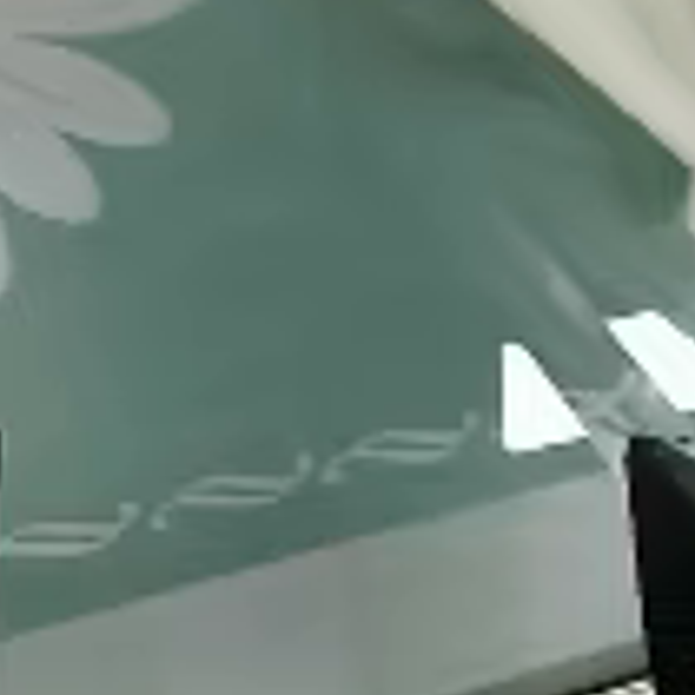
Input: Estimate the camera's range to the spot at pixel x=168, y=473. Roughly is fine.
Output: 308 mm
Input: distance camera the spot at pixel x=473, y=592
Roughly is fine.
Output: 344 mm
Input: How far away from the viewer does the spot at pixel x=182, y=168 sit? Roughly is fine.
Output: 284 mm
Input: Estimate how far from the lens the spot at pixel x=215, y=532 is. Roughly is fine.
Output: 317 mm
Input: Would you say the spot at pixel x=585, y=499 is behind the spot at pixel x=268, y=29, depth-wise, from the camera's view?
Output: Yep
